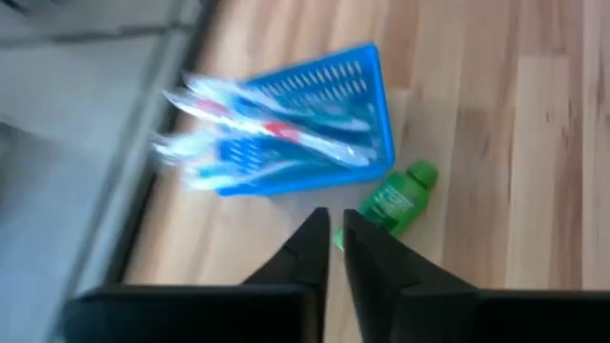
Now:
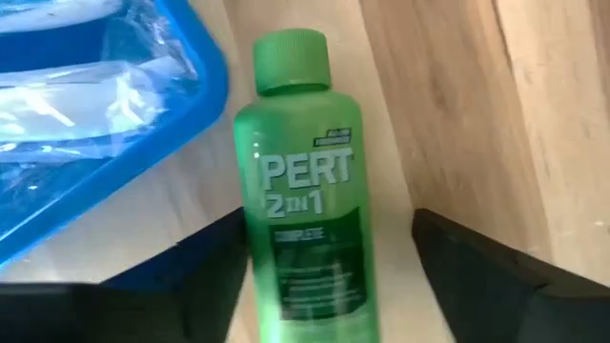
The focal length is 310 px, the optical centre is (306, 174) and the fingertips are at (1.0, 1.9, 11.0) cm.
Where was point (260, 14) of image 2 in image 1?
[419, 149]
